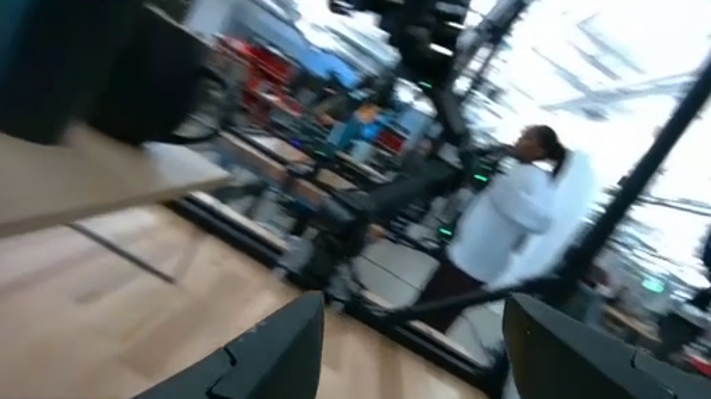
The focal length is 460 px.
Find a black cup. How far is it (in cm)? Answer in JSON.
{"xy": [149, 94], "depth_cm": 37.6}
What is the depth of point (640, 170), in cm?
69.5
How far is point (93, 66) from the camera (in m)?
0.29
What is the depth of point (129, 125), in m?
0.38
